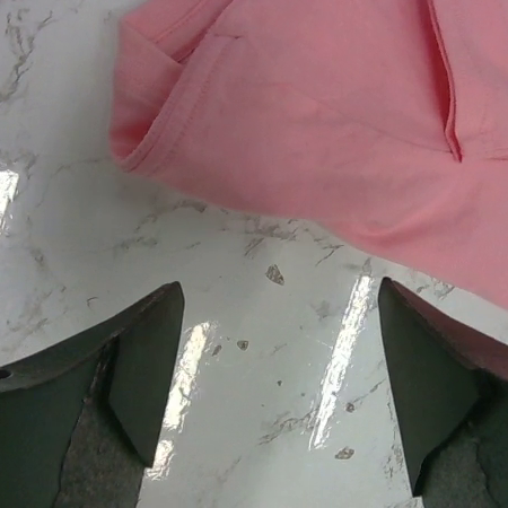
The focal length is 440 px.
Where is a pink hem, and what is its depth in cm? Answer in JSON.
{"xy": [180, 107], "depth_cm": 17.0}
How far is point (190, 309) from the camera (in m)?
0.183
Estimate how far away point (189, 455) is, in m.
0.190
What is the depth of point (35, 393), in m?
0.063
